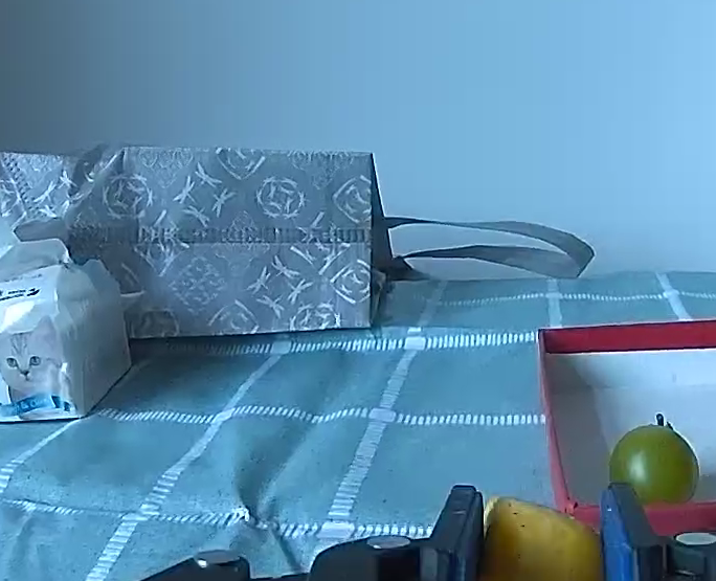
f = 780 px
Input: Tell me the distance from the viewpoint to the silver patterned gift bag at pixel <216, 241>. (in inches) Leave out the unit.
Output: 20.9
Input: Do you think the spot at pixel <94, 233> or the teal checked tablecloth at pixel <299, 447> is closer to the camera?
Output: teal checked tablecloth at pixel <299, 447>
Input: Say whether the spot at pixel <216, 299> sits closer to the lens than the white tissue pack at pixel <6, 340> does. Reply YES or NO.
Output: NO
Input: Tell me how far into the scene the spot at pixel <81, 111> sits, measured from the camera. (in inches) Leave out the unit.
Output: 33.6
